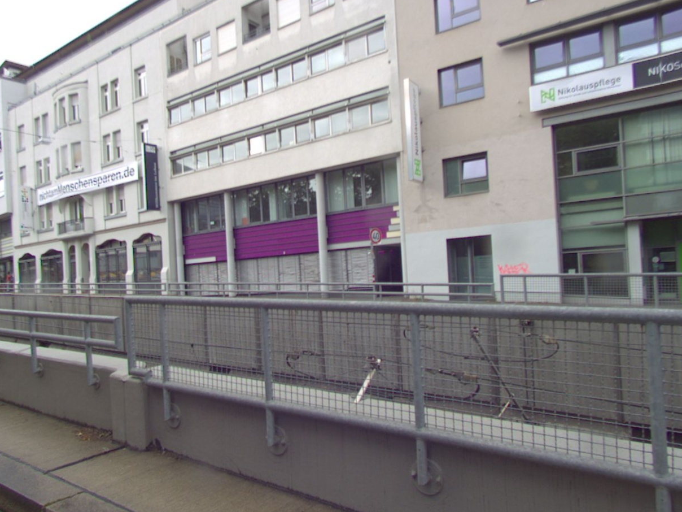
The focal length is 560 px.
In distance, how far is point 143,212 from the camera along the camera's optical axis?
35.0 metres

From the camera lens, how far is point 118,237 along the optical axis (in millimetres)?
36418

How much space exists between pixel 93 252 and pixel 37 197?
30.4ft

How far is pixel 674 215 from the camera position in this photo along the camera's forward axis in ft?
66.3

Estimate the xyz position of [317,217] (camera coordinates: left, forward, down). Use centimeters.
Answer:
(124, 2790, -186)

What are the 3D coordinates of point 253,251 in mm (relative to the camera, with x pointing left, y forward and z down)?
(4871, 30732, -246)

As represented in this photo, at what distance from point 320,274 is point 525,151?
10.6 meters

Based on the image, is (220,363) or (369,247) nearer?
(220,363)

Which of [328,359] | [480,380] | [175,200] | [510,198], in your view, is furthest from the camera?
[175,200]

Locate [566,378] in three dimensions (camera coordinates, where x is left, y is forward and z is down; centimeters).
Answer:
(-381, 1016, 205)

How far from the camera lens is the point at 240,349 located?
47.6ft

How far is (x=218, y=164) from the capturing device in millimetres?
31049

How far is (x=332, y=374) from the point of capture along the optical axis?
12.8 meters

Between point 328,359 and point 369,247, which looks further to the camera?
point 369,247

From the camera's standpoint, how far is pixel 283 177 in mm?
28535

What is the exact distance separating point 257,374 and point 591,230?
13817 millimetres

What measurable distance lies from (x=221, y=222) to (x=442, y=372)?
2792 centimetres

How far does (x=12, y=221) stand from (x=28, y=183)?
13.5 ft

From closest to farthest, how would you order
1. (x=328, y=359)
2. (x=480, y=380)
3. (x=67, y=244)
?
1. (x=480, y=380)
2. (x=328, y=359)
3. (x=67, y=244)

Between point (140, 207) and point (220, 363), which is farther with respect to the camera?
point (140, 207)

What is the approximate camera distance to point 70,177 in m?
38.4

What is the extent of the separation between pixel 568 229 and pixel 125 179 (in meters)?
26.5

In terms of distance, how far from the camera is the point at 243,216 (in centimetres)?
3182
